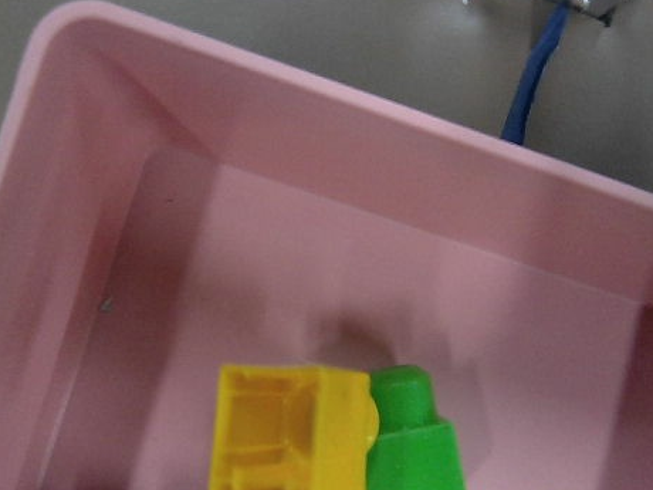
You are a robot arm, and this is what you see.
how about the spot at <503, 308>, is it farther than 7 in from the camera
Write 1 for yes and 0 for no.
1
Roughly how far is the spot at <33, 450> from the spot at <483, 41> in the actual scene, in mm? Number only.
230
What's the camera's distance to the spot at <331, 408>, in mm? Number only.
181
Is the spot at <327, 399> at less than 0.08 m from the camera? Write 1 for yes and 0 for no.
0
